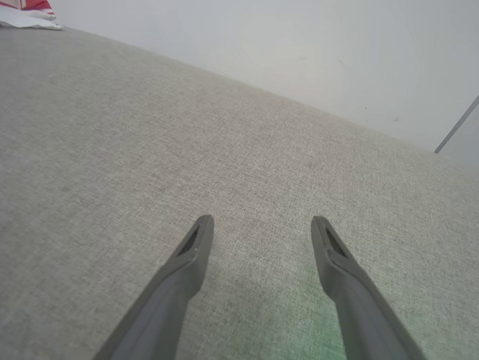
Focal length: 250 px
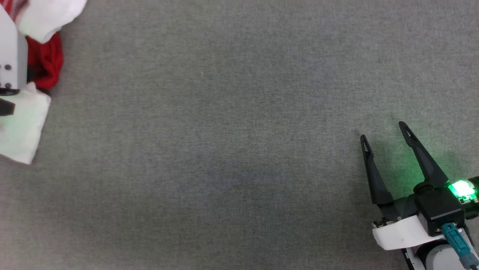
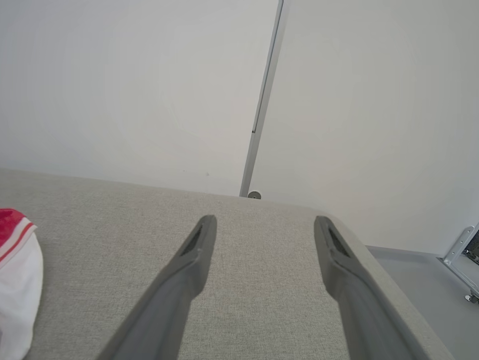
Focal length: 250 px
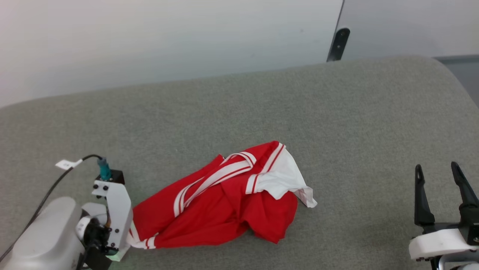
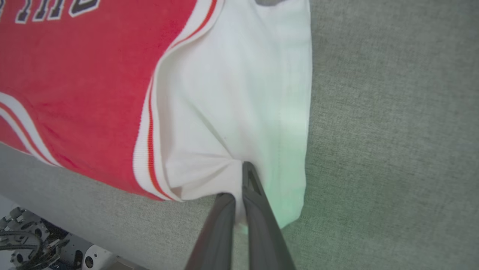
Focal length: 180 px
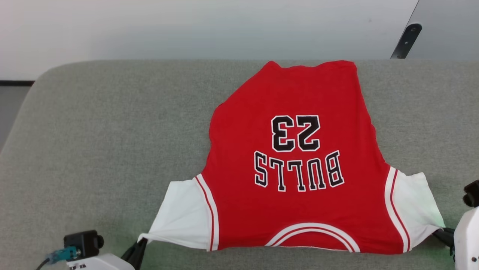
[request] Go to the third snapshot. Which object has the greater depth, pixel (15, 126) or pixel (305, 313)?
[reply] pixel (15, 126)
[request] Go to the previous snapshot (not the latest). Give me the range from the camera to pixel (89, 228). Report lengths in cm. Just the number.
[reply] 13.7
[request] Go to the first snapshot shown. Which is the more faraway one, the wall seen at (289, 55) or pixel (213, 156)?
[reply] wall seen at (289, 55)
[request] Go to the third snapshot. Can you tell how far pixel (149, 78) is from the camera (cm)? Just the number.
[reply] 56.1
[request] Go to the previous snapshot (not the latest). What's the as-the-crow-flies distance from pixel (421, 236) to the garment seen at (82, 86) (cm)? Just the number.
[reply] 22.3
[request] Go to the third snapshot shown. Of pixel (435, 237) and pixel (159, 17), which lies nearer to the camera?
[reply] pixel (159, 17)
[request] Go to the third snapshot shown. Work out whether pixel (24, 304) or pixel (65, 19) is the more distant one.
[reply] pixel (65, 19)
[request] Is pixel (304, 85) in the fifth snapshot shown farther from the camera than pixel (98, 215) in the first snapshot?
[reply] no
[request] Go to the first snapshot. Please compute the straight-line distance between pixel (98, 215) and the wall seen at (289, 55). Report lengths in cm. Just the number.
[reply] 48.2
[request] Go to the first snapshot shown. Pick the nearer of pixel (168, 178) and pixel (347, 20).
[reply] pixel (168, 178)
